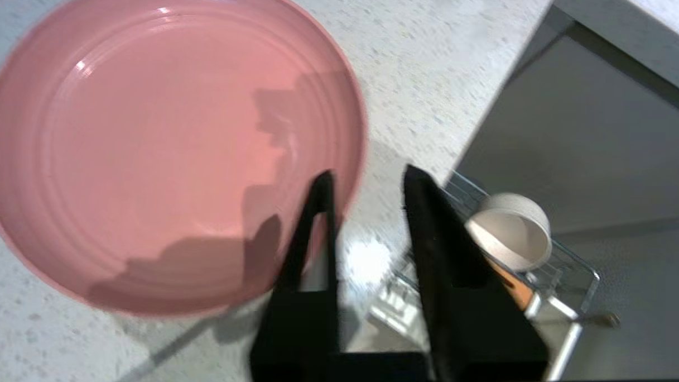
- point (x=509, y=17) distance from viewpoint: 10.3in
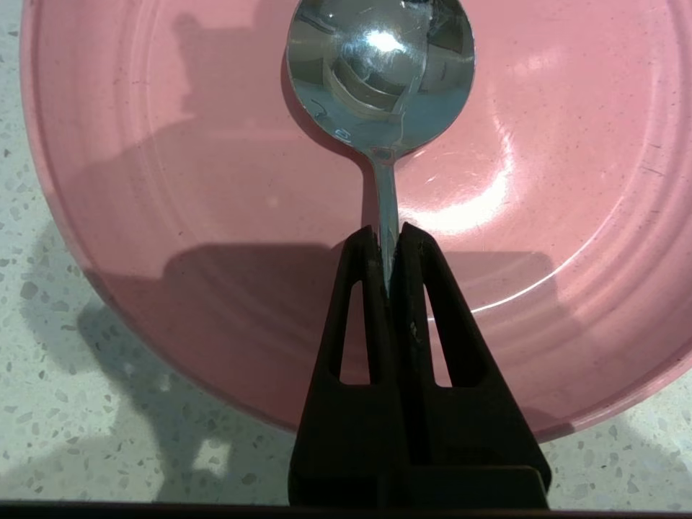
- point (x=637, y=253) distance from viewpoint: 5.0in
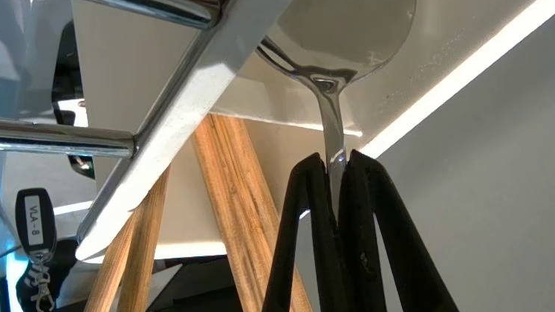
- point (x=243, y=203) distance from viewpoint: 7.3in
